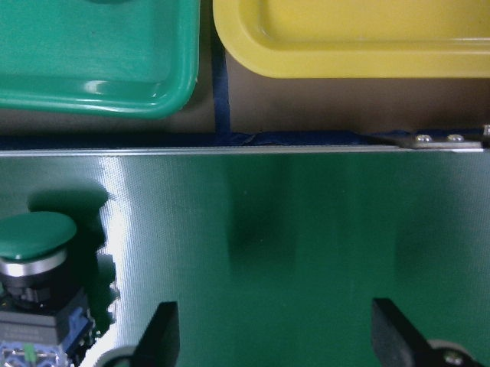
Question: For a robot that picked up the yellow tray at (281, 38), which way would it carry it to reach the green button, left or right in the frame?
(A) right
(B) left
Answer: B

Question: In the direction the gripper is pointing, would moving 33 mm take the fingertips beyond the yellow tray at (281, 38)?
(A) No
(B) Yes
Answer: A

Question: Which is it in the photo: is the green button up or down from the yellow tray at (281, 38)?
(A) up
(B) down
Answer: B

